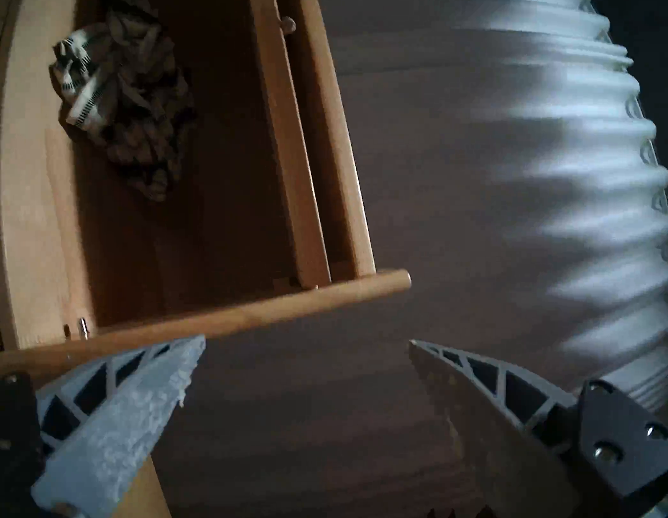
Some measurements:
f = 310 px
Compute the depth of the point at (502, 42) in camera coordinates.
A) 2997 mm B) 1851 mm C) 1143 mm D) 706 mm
C)
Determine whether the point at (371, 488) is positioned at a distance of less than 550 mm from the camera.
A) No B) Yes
A)
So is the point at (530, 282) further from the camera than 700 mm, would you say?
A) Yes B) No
A)
